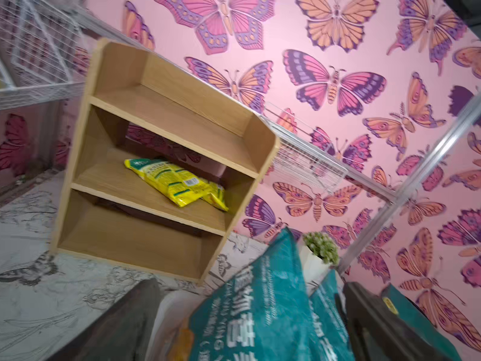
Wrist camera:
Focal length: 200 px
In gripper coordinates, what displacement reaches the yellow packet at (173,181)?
16.9 centimeters left, 11.7 centimeters down, 32.7 centimeters forward.
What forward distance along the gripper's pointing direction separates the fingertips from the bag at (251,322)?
6.7 centimeters forward.
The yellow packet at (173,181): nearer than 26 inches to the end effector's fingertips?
Yep
